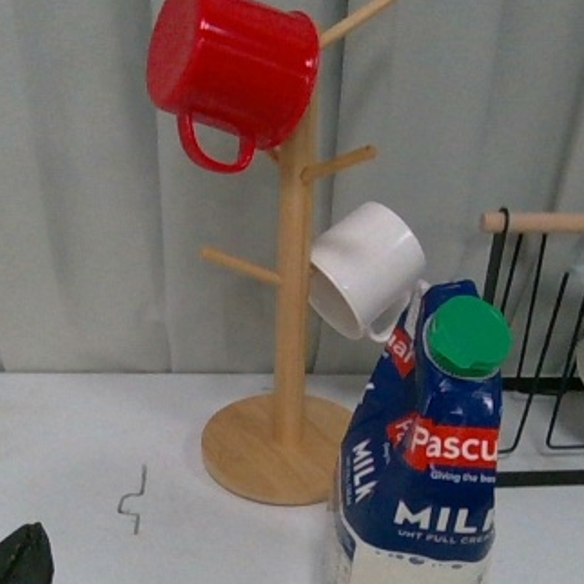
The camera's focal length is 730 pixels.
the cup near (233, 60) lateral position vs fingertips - left: 25 mm
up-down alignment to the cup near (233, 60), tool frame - up: 27 mm
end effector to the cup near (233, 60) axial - 312 mm
